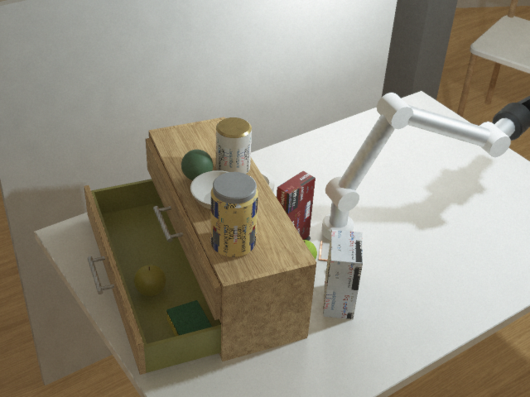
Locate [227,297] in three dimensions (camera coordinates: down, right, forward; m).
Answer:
(0.181, -0.069, 1.425)

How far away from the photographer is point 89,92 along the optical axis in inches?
74.66

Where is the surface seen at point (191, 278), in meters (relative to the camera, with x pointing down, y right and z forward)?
(0.174, -0.160, 1.695)

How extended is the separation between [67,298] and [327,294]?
3.131 feet

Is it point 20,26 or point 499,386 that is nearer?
point 20,26

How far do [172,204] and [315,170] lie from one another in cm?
53.0

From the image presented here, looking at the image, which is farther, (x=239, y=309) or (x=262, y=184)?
(x=262, y=184)

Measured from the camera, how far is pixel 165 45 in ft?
6.393

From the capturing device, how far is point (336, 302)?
1.610 m

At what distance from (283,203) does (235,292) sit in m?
0.337

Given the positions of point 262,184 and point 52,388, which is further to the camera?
point 52,388

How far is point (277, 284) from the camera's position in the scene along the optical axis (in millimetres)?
1454

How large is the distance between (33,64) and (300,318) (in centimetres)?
83.7

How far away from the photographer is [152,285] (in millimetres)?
1611

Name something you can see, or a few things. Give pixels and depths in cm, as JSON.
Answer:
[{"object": "jar", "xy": [233, 214], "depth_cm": 139.1}]

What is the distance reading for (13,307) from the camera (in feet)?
8.642

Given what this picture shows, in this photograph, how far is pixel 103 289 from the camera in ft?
5.239

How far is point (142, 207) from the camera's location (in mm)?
1874
